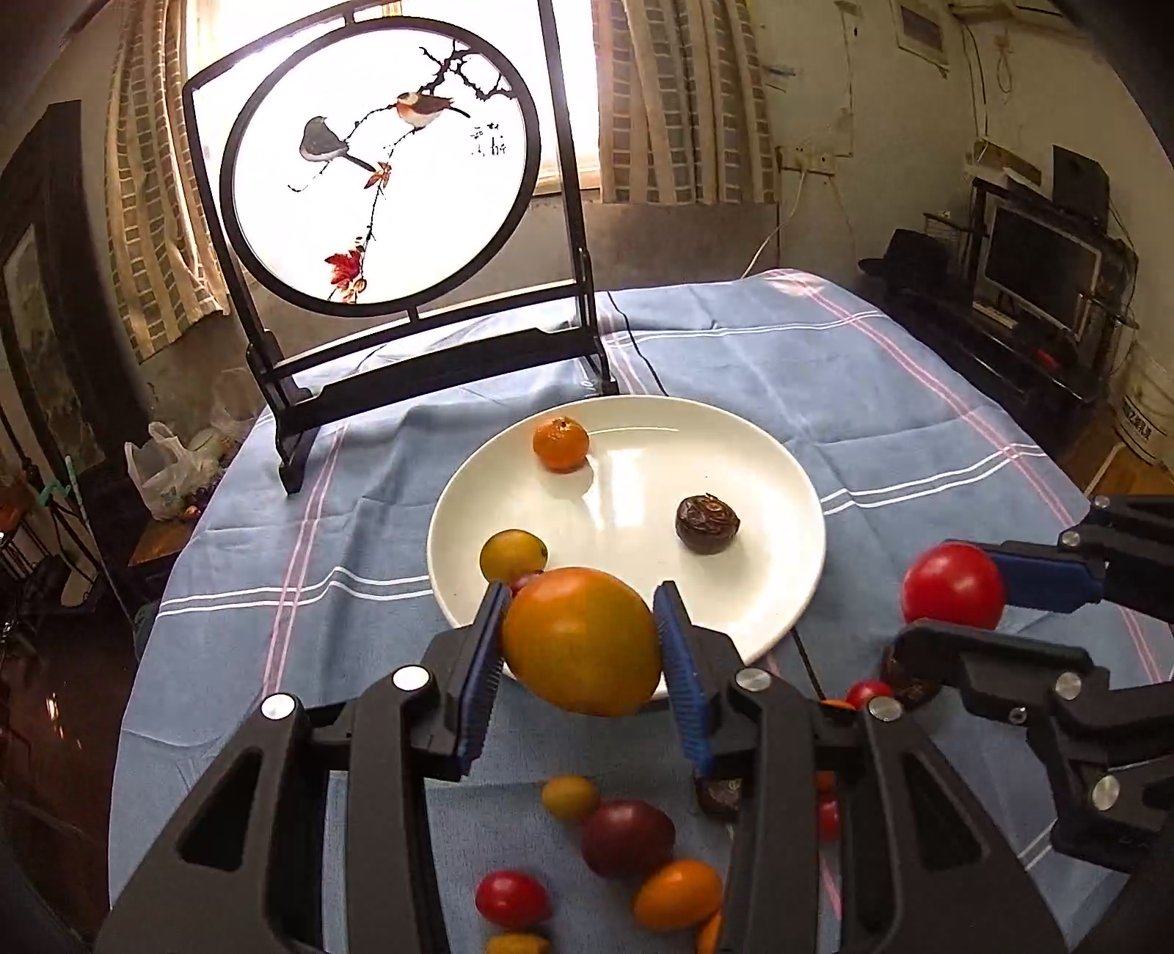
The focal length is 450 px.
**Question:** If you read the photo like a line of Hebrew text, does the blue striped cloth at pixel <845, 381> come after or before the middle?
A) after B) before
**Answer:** B

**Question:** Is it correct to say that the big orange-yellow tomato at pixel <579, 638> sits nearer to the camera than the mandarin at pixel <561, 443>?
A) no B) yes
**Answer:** B

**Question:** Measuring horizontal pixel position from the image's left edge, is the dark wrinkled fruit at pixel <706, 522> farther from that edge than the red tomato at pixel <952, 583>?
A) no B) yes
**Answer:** A

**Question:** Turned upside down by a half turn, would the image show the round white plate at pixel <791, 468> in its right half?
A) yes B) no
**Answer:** B

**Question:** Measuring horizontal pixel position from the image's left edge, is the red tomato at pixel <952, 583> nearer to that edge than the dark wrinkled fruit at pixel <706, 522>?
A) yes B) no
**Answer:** B

